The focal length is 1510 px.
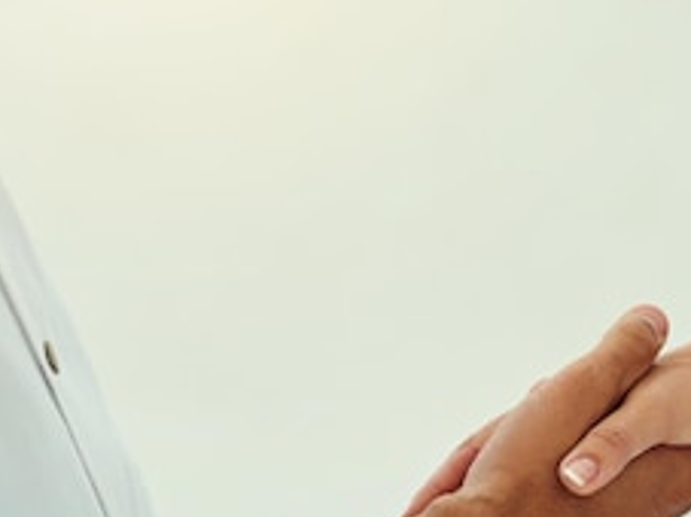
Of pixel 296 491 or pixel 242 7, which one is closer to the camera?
pixel 296 491

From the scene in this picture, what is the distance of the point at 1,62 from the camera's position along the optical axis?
6.96 ft

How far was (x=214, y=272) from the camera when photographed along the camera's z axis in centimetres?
192

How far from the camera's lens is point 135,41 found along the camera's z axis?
2.13 m

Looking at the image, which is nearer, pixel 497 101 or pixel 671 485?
pixel 671 485

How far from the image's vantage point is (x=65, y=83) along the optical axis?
6.90ft

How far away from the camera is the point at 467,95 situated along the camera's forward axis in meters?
1.99

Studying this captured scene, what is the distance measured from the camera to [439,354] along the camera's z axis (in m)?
1.80

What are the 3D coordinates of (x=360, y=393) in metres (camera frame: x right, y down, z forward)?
(0.02, 0.16, 1.80)

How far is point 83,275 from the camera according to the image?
1939mm

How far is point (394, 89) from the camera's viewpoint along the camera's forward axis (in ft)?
6.64

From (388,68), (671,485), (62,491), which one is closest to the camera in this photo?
(62,491)

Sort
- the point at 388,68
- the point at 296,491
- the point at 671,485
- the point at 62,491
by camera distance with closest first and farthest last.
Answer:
the point at 62,491 < the point at 671,485 < the point at 296,491 < the point at 388,68

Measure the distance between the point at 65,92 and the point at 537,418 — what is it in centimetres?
129

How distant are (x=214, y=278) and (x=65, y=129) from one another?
0.32 metres

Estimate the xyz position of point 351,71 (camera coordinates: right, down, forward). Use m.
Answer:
(0.01, -0.25, 2.05)

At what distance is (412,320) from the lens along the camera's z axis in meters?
1.84

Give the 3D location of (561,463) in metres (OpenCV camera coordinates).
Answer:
(0.13, 0.13, 0.92)

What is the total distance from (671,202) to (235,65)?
63 cm

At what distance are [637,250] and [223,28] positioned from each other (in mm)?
673

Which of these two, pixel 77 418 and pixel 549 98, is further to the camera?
pixel 549 98

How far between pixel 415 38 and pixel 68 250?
54 centimetres

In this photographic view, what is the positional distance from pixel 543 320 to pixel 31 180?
69 centimetres
